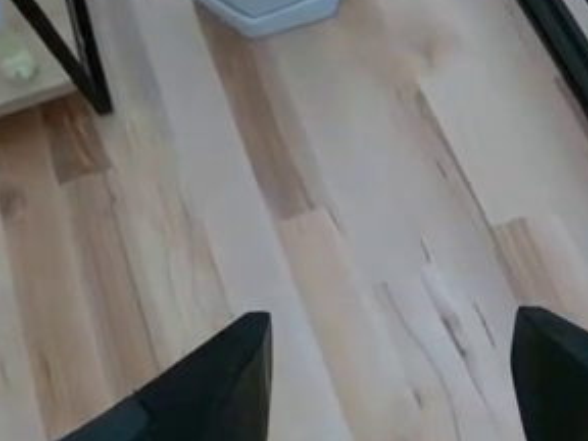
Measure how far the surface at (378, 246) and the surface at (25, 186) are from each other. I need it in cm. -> approximately 25 cm
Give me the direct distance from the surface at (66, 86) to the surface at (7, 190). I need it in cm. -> approximately 9 cm
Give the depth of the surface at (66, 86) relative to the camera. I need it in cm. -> approximately 45 cm
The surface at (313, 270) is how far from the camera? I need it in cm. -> approximately 43 cm
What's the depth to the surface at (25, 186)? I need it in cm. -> approximately 47 cm
